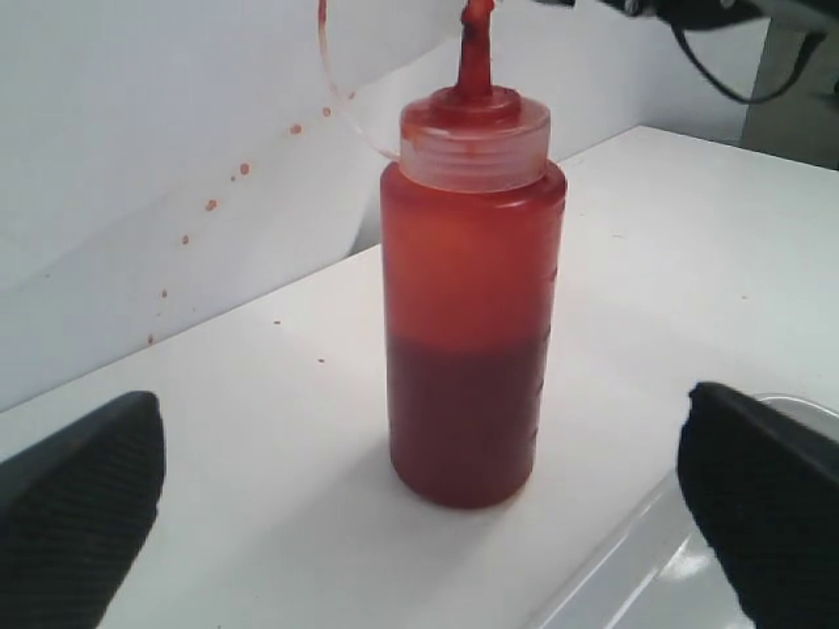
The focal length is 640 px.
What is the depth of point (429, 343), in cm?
24.3
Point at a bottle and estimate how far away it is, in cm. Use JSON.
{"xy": [473, 195], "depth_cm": 21.5}
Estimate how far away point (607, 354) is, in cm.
38.4
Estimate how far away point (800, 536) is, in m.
0.079
